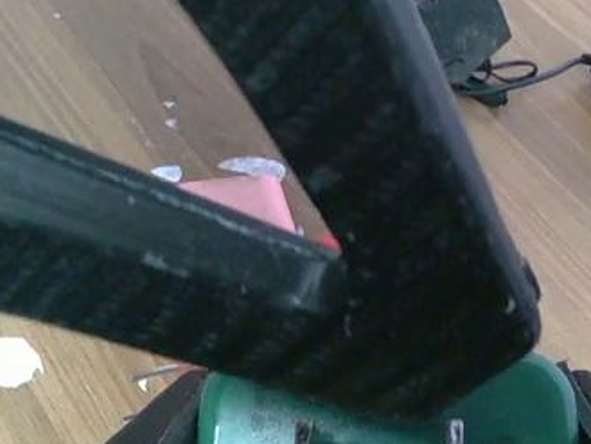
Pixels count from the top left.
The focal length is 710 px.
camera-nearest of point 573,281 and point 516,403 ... point 516,403
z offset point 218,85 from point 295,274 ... 26.9 cm
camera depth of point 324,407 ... 7.6 cm
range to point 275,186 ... 29.1 cm
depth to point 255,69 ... 4.3 cm
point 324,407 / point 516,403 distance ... 2.0 cm
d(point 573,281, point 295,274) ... 26.8 cm
